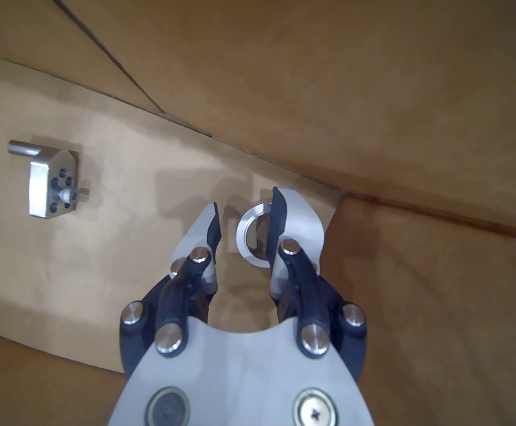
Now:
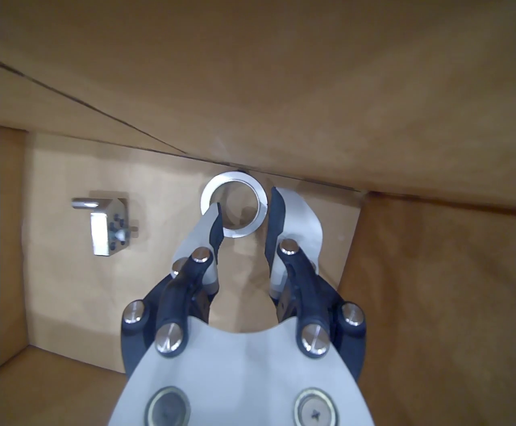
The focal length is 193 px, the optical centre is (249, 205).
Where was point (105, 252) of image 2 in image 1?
[43, 213]
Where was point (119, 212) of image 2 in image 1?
[68, 168]
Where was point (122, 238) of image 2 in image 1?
[67, 199]
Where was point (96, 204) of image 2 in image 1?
[37, 152]
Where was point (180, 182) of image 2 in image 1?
[150, 146]
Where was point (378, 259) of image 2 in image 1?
[348, 260]
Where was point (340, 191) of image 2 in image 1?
[320, 188]
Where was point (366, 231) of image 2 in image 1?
[339, 231]
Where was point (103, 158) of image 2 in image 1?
[57, 98]
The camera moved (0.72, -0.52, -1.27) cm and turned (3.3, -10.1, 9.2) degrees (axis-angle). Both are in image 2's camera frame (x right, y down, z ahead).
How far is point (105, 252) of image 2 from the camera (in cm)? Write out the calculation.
In image 1: (43, 213)
Lens distortion: too large to triangulate
Estimated depth: about 14.0 cm
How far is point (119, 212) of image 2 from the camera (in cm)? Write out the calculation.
In image 1: (68, 168)
Lens distortion: too large to triangulate
Estimated depth: about 15.2 cm
